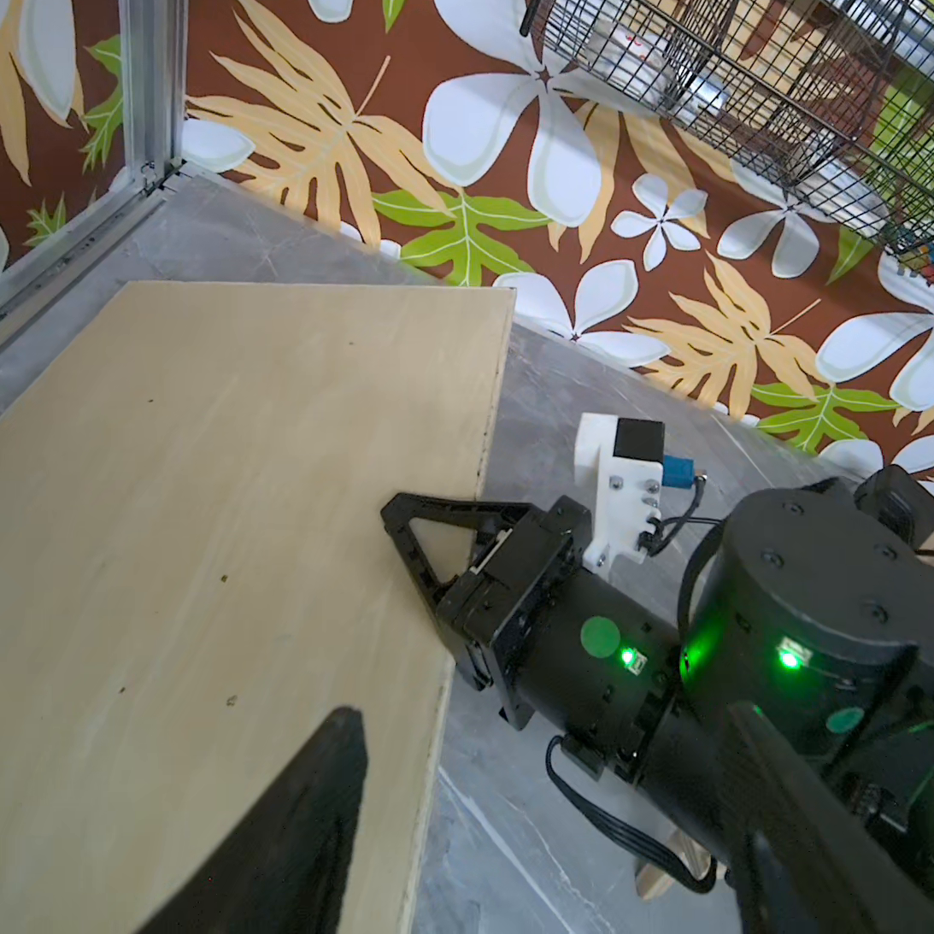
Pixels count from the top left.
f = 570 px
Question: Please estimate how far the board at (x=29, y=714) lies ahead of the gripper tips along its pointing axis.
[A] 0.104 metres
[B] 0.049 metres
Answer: [A]

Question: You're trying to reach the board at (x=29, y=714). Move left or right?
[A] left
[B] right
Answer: [A]

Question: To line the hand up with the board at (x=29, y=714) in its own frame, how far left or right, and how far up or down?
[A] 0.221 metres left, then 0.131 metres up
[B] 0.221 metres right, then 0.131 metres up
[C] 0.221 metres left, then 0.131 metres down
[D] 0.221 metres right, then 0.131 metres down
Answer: [C]

